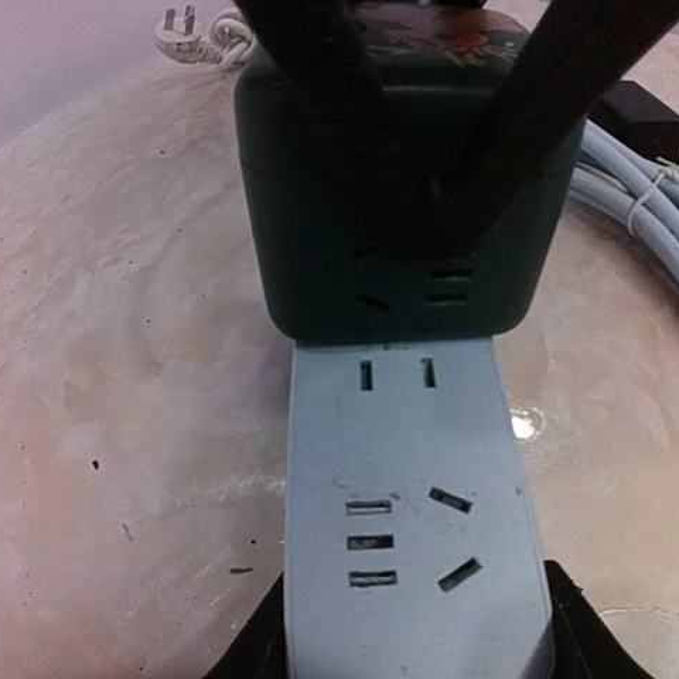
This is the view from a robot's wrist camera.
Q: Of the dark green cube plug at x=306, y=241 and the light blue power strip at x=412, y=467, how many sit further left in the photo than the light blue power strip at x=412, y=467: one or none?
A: one
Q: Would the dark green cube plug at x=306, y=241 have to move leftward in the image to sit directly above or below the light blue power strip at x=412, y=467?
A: no
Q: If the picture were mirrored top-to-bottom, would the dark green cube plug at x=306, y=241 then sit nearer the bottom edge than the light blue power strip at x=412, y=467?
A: yes
